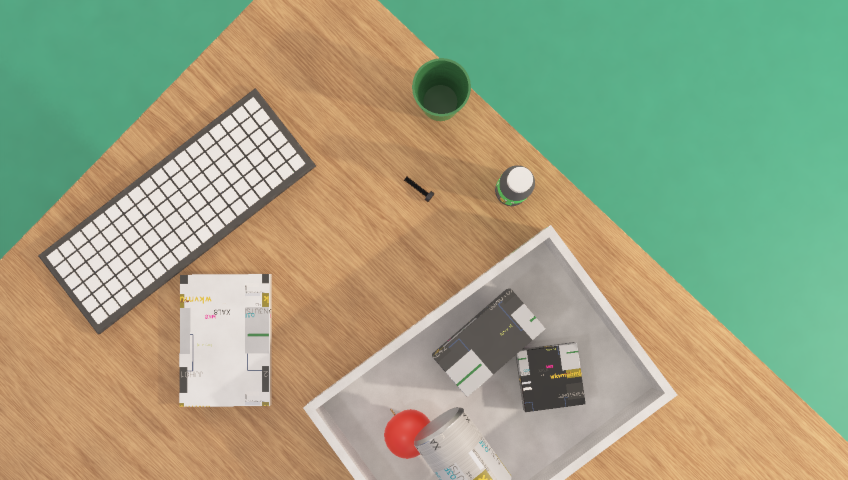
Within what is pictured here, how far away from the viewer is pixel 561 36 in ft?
6.454

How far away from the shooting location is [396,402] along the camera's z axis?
1.281 metres

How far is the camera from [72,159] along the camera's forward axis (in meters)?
1.955

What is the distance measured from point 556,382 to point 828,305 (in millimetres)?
930

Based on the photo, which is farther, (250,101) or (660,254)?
(660,254)

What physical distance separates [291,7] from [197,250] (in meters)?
0.346

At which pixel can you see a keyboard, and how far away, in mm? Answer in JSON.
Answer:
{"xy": [177, 211], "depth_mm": 1284}

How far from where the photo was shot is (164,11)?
1.971m

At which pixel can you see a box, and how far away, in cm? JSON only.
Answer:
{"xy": [488, 342], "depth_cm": 121.7}

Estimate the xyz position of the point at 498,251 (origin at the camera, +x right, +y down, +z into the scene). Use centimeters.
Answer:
(9.8, 1.5, 129.5)

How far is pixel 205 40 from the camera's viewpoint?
1968mm

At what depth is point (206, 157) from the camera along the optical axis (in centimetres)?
128.5

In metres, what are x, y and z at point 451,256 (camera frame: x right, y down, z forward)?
(0.036, 0.022, 1.294)

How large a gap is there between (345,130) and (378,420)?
383 millimetres

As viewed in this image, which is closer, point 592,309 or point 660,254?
point 592,309

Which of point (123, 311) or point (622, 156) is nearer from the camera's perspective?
point (123, 311)

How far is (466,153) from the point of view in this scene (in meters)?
1.302

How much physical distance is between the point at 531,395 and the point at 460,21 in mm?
960

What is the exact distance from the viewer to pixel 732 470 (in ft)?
4.195
